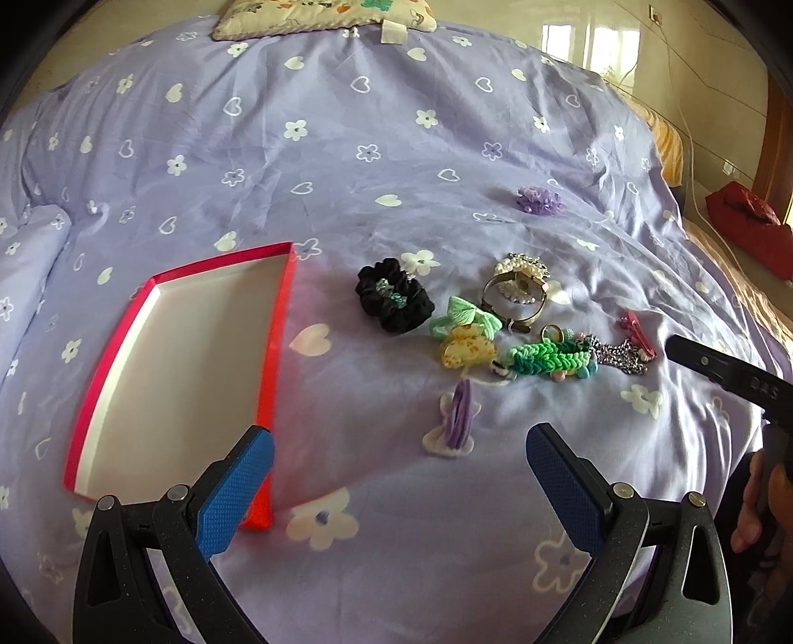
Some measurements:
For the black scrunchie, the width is 5.5cm.
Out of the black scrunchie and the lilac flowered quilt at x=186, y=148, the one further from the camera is the lilac flowered quilt.
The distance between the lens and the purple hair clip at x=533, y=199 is 41.2cm.
